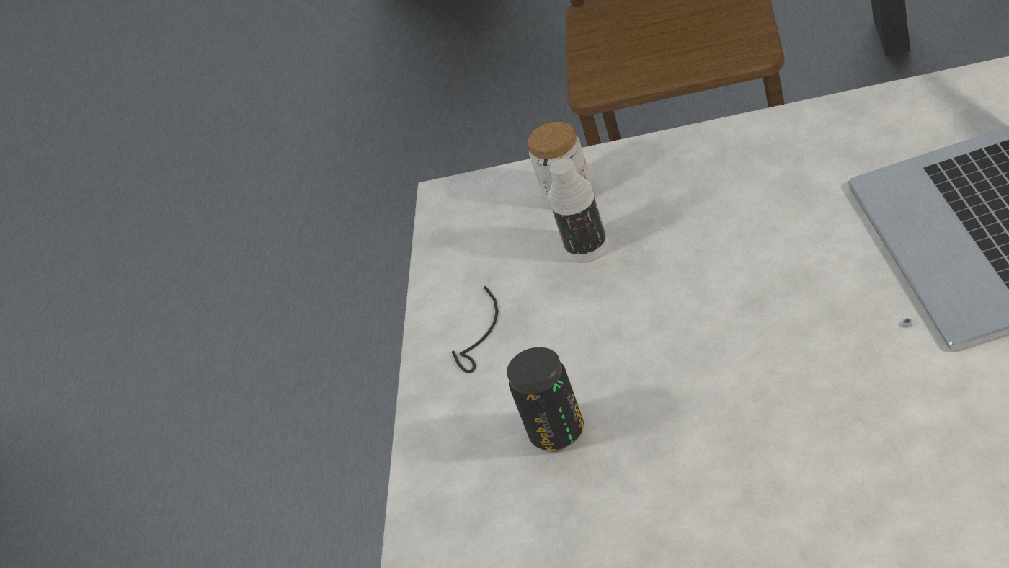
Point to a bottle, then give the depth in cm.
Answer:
[576,213], 175.5 cm

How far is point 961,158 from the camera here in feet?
5.71

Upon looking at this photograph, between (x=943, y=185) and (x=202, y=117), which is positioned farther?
(x=202, y=117)

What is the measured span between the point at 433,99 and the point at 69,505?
1479 millimetres

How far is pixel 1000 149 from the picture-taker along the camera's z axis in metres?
1.73

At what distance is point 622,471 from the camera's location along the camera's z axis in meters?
1.54

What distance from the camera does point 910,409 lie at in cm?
149.4

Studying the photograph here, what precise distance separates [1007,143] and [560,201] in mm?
542

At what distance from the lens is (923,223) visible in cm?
167.6

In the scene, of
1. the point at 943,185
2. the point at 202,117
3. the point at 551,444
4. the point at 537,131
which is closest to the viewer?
the point at 551,444

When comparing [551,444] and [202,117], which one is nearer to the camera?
[551,444]

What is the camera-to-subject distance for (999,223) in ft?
5.39

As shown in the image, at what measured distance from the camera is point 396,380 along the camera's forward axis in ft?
10.33

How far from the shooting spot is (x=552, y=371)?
1524 millimetres

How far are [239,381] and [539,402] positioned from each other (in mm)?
1874

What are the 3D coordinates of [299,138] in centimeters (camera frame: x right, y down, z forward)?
(-56.6, -40.3, 398.8)

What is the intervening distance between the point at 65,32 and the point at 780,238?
3719 millimetres

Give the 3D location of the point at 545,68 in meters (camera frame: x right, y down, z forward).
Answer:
(0.112, -0.584, 3.909)
